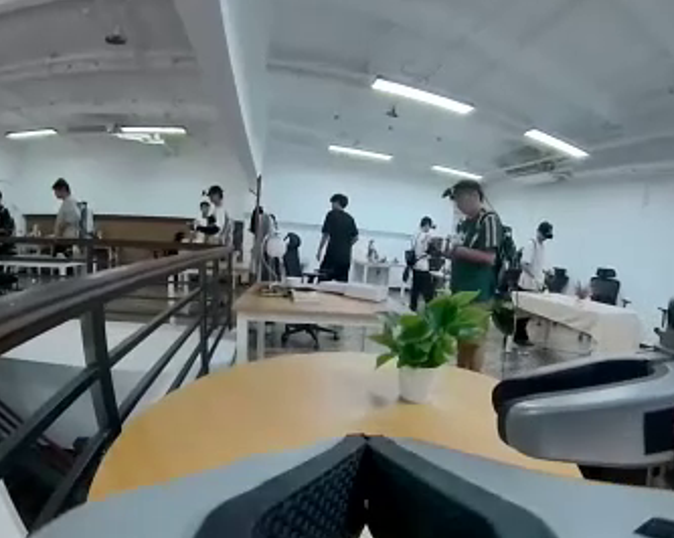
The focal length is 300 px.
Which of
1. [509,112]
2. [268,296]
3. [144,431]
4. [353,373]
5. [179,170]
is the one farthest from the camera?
[179,170]

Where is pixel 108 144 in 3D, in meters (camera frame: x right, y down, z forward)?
(-4.445, -2.445, 5.095)

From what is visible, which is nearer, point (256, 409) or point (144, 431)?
point (144, 431)

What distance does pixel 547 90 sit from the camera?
3.410 metres

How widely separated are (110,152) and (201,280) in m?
5.356

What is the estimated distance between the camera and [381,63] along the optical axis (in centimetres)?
365.0

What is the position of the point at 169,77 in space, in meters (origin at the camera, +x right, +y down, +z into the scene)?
(-2.449, -2.771, 3.825)

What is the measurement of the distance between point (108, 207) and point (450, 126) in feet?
21.454

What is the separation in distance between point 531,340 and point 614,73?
12.636 ft

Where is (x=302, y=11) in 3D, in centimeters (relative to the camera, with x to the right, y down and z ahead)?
(-41.3, -275.7, 276.6)

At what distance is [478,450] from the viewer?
484 mm

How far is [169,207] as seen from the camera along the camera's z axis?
5.614 meters

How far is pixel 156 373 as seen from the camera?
1.035 meters

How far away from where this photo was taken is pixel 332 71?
3.685 m

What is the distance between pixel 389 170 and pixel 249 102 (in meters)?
3.800

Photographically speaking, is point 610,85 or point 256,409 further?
point 610,85

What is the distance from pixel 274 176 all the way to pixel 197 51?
15.002 feet

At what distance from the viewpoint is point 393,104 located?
4558 millimetres

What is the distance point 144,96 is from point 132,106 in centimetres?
44.6

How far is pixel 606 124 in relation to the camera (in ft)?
12.202

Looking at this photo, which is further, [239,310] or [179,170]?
[179,170]

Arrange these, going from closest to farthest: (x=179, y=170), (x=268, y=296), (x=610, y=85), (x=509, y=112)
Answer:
(x=268, y=296), (x=610, y=85), (x=509, y=112), (x=179, y=170)

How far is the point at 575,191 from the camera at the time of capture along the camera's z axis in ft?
15.781
